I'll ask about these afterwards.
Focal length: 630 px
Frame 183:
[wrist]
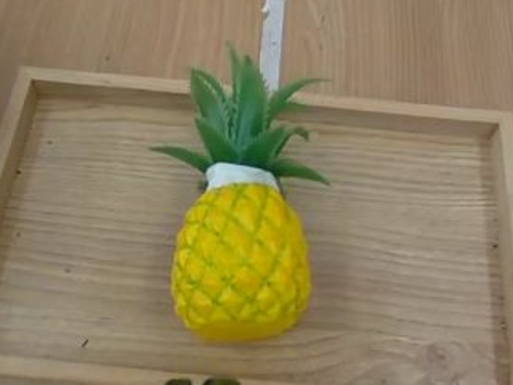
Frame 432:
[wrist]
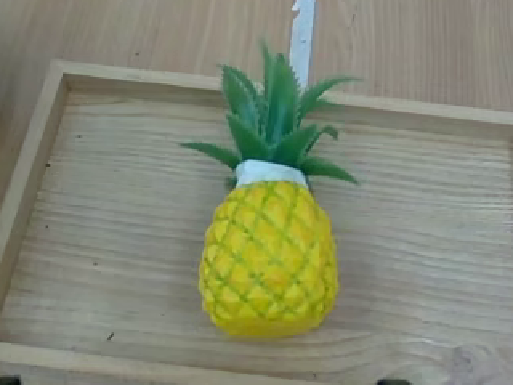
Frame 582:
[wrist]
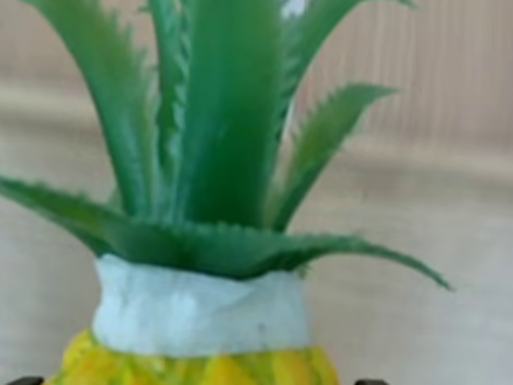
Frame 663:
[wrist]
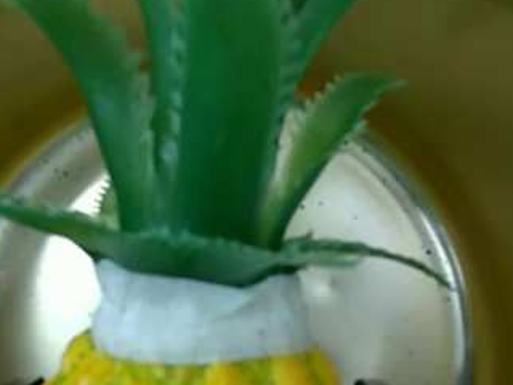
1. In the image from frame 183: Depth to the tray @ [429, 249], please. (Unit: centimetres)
30.5 centimetres
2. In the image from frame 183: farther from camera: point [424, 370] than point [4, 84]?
no
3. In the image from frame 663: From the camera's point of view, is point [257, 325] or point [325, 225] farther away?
point [325, 225]
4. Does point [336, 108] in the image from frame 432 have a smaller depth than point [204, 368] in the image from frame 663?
no
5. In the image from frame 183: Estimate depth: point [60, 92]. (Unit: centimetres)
33.8 centimetres
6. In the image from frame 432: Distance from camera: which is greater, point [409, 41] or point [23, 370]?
point [409, 41]
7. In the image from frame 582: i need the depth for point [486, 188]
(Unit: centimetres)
24.3 centimetres
